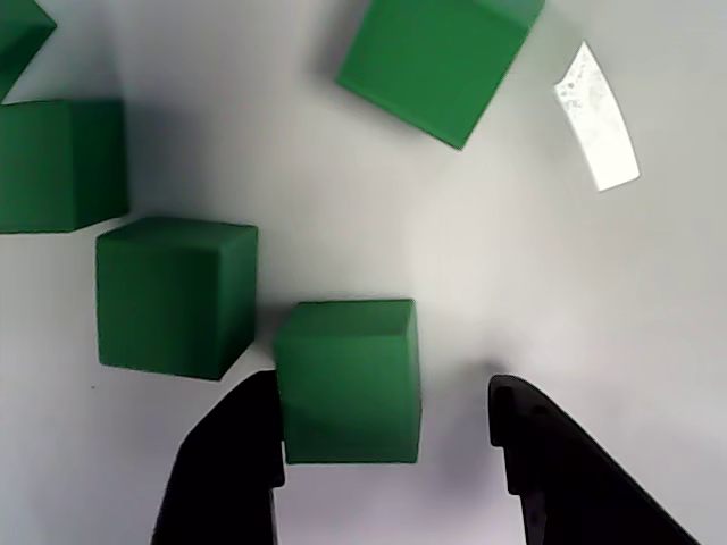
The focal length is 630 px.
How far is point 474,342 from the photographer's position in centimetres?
10.6

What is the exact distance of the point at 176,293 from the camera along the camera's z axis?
8.4 cm

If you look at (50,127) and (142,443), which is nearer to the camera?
(50,127)

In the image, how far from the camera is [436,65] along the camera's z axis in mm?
81

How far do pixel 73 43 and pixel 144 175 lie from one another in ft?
0.11

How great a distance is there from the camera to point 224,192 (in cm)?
10.1

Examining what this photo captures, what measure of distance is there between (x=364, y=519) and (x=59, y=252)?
8.0cm

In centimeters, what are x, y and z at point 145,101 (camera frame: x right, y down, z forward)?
(-4.7, -3.0, 9.8)

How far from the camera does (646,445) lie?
0.11m

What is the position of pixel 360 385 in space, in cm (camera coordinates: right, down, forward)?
(-0.7, 1.7, 9.1)

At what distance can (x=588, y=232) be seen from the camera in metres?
0.10

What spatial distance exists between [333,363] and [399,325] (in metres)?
0.01

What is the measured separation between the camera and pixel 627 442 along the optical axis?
0.358ft

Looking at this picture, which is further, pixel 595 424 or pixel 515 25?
pixel 595 424

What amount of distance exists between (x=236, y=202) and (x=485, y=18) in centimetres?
5.1

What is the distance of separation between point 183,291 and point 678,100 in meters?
0.09

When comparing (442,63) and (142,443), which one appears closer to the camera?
(442,63)

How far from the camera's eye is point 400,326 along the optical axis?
0.305 ft

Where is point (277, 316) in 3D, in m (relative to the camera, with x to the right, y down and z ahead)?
(-0.023, 0.008, 0.106)

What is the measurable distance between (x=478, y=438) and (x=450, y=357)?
1.7cm

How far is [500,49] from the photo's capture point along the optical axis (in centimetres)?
8.0
